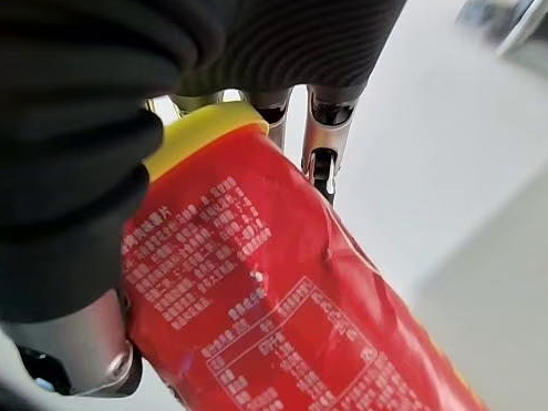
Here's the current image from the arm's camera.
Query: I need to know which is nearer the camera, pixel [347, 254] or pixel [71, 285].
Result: pixel [71, 285]
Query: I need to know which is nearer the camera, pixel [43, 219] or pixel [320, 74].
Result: pixel [43, 219]
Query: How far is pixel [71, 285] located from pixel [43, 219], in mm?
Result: 14
